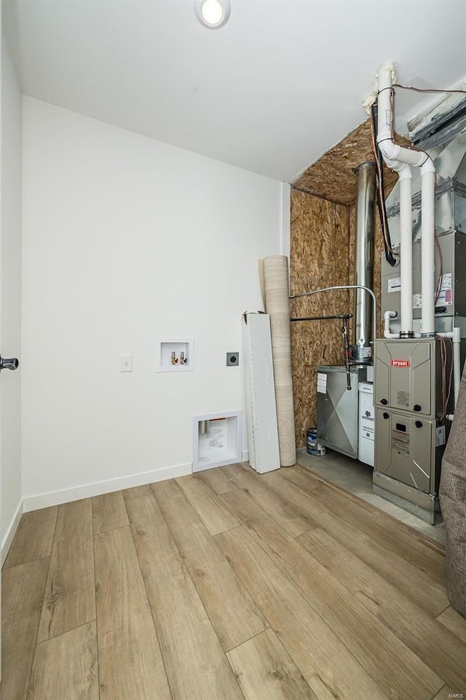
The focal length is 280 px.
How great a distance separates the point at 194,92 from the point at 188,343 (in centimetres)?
173

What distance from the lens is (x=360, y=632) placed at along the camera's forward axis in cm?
108

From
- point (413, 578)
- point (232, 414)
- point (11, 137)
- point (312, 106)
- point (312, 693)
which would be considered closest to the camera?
point (312, 693)

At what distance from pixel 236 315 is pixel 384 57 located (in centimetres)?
189

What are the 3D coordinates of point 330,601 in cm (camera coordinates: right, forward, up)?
(42, 122, -108)

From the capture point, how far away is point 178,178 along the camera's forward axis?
2383 millimetres

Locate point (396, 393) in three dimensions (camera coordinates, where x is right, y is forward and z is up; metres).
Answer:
(1.12, 1.95, -0.30)

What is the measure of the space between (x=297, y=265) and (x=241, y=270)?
0.67 meters

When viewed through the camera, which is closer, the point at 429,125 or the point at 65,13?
the point at 65,13

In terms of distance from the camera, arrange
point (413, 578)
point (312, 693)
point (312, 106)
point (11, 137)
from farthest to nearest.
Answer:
point (312, 106) > point (11, 137) > point (413, 578) > point (312, 693)

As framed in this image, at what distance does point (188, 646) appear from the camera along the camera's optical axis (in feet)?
3.43

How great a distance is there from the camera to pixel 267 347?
258 cm

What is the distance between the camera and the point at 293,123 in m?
2.14

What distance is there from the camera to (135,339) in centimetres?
222

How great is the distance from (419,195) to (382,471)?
205 centimetres

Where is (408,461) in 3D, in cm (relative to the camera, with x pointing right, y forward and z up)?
(116, 187, -73)

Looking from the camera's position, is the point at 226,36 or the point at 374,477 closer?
the point at 226,36

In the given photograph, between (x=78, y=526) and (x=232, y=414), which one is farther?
(x=232, y=414)

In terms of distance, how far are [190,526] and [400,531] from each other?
1243 mm

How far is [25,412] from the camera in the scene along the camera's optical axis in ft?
6.15

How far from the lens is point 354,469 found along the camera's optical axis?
2.50 meters

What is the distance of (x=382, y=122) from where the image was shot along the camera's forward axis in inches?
71.1

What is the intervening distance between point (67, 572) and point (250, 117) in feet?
9.85
